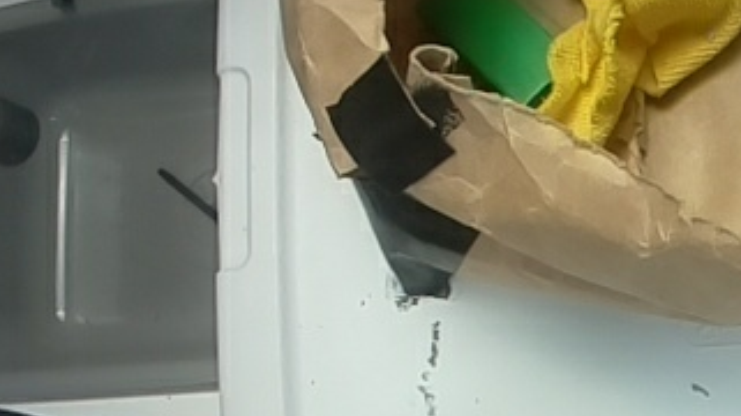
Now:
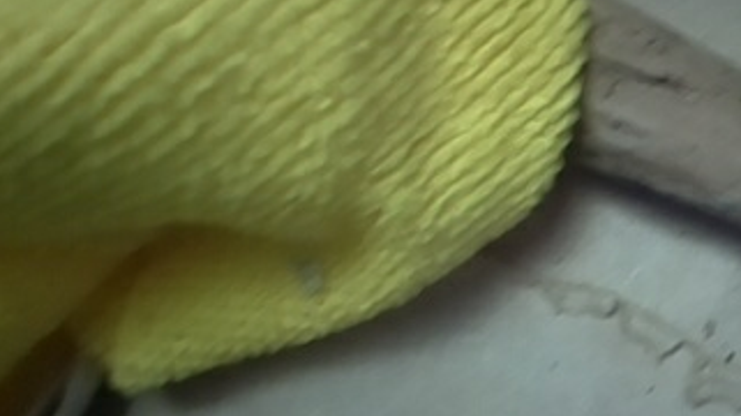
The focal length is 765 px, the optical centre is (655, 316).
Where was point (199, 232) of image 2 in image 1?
[675, 30]
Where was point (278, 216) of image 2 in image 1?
[715, 4]
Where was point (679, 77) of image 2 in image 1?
out of view
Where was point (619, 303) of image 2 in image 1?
out of view
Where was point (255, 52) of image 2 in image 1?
out of view
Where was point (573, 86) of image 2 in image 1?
out of view
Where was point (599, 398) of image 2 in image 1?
out of view
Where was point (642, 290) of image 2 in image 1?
out of view
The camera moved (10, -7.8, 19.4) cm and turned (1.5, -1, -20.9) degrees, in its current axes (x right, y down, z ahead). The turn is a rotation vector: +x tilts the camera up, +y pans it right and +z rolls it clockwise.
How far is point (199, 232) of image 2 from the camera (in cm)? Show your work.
Match in image 1: (675, 30)
Lens distortion: too large to triangulate
Depth by eye ~ 8.6 cm
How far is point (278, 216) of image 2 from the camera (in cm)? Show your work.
Match in image 1: (715, 4)
Lens distortion: too large to triangulate
Depth by eye ~ 7.5 cm
